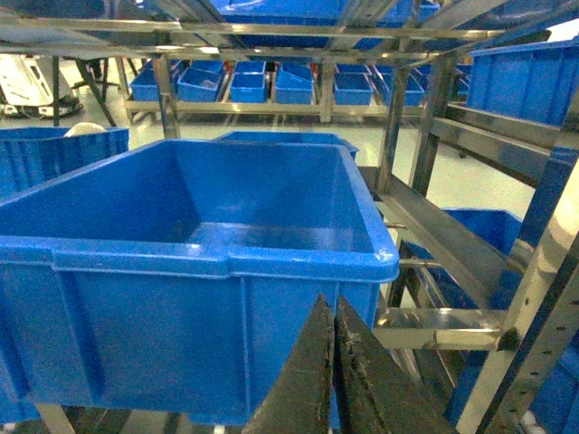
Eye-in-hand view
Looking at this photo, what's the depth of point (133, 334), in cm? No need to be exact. around 28 cm
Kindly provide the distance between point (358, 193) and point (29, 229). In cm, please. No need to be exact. around 33 cm
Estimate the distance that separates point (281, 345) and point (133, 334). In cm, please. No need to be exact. around 12 cm
